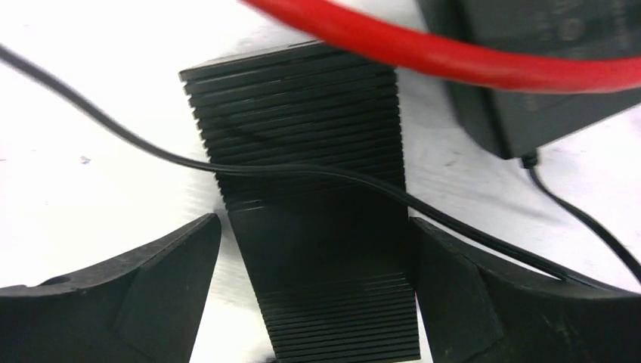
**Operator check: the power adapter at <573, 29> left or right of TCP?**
right

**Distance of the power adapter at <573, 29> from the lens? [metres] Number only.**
0.083

